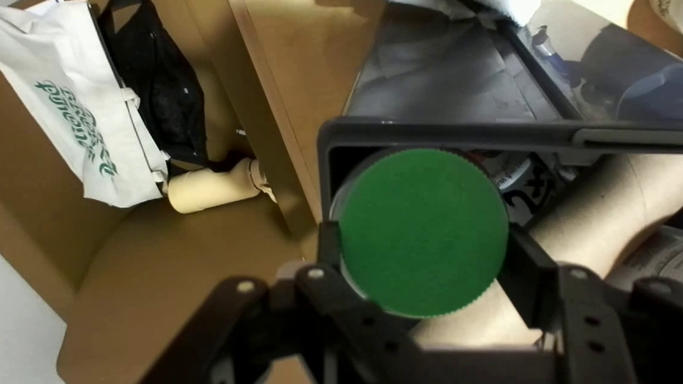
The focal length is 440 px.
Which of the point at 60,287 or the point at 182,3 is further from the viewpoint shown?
the point at 60,287

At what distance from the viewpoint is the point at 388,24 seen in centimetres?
37.9

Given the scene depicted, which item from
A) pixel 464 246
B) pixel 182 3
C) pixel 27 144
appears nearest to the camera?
pixel 464 246

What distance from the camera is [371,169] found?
0.508ft

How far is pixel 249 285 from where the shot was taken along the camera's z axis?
4.49 inches

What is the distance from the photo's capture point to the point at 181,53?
0.870 m

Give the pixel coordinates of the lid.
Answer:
(422,233)

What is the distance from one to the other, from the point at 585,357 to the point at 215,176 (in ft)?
3.209

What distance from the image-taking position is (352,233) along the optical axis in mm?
158

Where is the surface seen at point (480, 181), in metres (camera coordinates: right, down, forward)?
(0.047, -0.004, 0.152)

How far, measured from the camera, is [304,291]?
0.114m

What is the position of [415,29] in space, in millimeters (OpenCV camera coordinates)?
(60, -131, 360)

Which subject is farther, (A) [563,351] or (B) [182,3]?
(B) [182,3]

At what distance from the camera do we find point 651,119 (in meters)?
0.197

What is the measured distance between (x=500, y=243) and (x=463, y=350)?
66mm

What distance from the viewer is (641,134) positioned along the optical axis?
0.601ft

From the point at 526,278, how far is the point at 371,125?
9.0 cm

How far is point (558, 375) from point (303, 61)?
514mm
